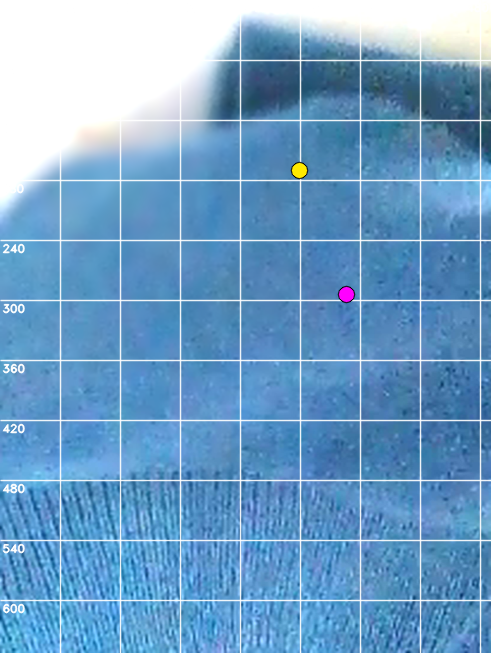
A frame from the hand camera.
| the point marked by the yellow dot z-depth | 68 millimetres |
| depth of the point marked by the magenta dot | 66 millimetres |
